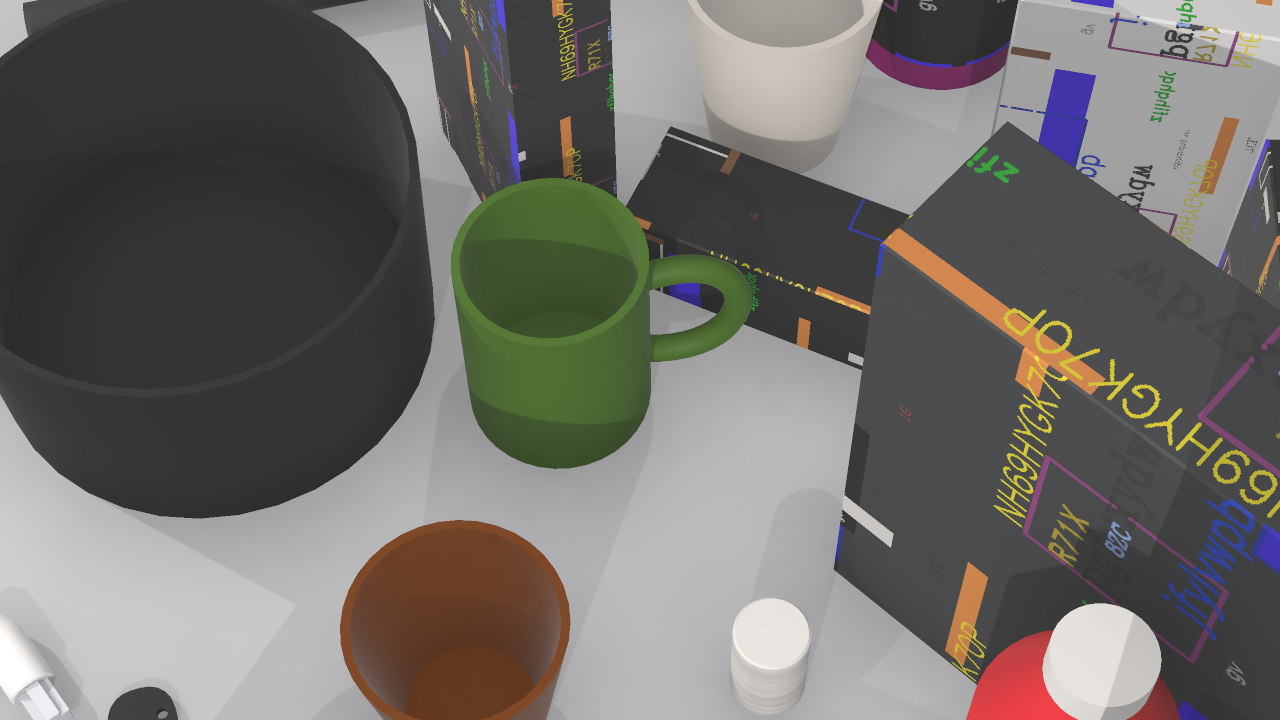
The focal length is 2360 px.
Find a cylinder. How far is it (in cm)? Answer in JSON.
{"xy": [769, 656], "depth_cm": 77.5}
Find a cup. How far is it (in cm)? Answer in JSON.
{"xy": [456, 625], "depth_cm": 80.8}
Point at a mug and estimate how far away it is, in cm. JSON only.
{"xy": [565, 287], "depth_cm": 87.2}
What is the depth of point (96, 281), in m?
0.90
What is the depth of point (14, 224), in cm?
88.5
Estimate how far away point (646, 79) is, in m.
0.95
